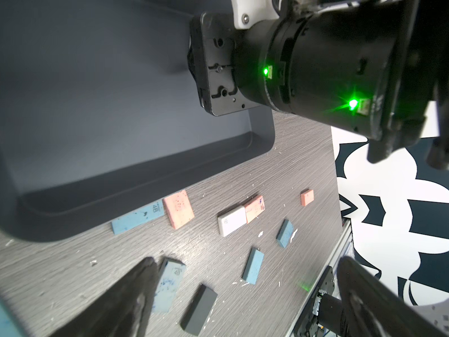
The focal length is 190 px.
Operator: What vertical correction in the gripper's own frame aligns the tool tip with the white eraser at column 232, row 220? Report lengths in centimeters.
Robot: The up/down offset of the white eraser at column 232, row 220 from the tool axis, in the tool frame, is 10.0 cm down.
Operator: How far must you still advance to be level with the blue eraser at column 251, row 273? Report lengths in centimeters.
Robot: The remaining forward travel before the fingers are even with the blue eraser at column 251, row 273 is 12.5 cm.
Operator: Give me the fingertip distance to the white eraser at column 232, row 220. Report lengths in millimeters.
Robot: Measured at the fingertips, my distance to the white eraser at column 232, row 220 is 173 mm.
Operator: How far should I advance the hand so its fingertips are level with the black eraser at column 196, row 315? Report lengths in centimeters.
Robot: Measured along the approach axis, the fingertips are short of the black eraser at column 196, row 315 by 5.9 cm.
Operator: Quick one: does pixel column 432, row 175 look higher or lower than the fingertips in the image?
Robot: In the image, pixel column 432, row 175 appears higher than the fingertips.
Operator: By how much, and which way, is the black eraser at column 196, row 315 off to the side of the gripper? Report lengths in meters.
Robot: Lining my fingers up with the black eraser at column 196, row 315 takes a sideways move of 0.055 m left.
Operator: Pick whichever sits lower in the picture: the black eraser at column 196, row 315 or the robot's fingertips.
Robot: The black eraser at column 196, row 315 is lower in the picture.
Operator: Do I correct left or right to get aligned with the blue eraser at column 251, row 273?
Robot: For alignment with the blue eraser at column 251, row 273, the direction of travel is right.
